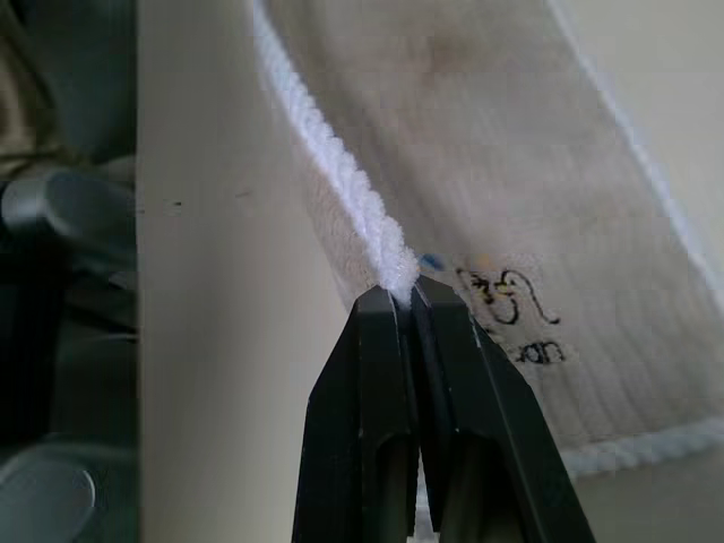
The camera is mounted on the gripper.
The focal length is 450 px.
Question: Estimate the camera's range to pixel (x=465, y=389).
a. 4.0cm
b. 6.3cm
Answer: b

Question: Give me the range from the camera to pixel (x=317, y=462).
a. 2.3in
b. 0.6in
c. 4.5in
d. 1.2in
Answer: a

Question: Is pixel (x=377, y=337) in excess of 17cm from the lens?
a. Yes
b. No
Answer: b

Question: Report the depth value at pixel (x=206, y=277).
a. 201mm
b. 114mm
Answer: a

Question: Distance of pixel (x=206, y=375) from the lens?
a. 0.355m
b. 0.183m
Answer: b

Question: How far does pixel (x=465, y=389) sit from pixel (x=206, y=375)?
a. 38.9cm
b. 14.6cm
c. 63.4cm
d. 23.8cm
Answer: b

